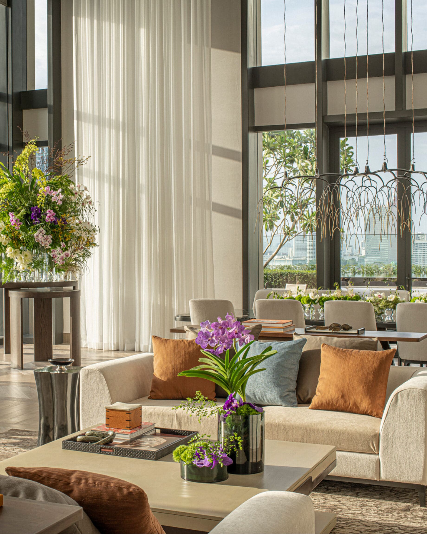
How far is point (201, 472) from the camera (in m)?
2.19
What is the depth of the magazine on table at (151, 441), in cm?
260.7
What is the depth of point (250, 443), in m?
2.31
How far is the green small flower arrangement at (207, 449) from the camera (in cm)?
221.3
